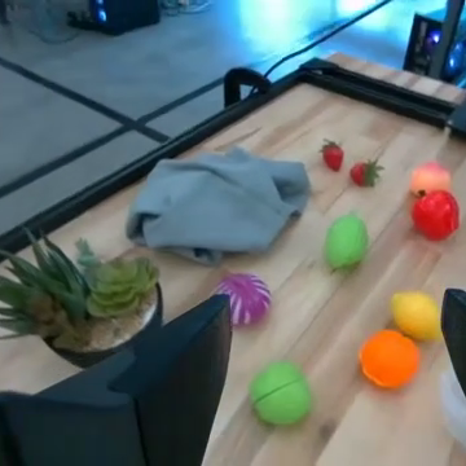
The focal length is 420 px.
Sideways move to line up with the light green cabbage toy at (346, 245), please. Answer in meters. 0.043 m to the right
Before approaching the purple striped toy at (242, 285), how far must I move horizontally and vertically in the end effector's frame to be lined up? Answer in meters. 0.064 m to the left / 0.128 m down
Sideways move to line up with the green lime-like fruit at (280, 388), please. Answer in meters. 0.024 m to the left
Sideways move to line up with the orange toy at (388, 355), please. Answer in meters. 0.070 m to the right
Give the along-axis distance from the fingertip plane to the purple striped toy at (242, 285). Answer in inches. About 10.7 in
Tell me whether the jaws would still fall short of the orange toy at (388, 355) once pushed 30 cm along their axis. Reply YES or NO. NO
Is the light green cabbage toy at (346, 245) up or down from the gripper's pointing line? Down
